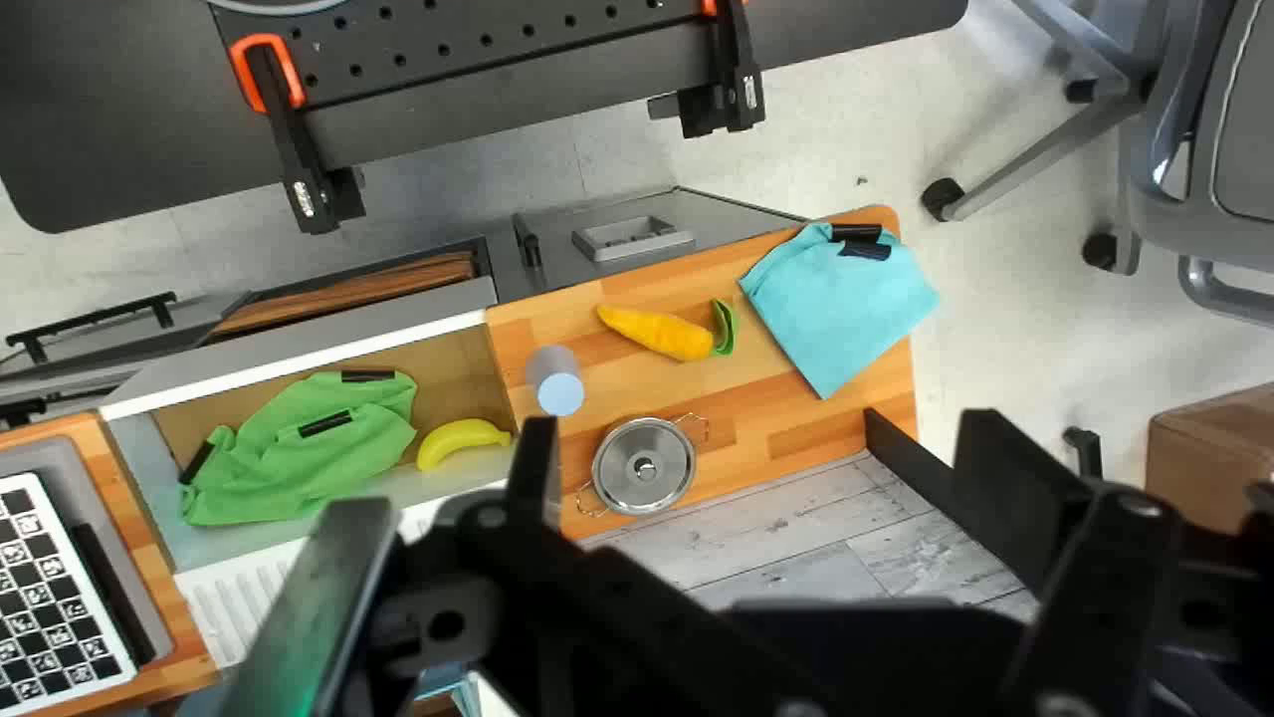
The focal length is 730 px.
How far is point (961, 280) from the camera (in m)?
1.36
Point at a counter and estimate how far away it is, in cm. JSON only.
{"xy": [744, 407], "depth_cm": 71.3}
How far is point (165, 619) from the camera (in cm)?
66.1
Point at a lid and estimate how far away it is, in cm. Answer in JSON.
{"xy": [657, 480], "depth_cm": 71.0}
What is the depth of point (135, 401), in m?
0.63
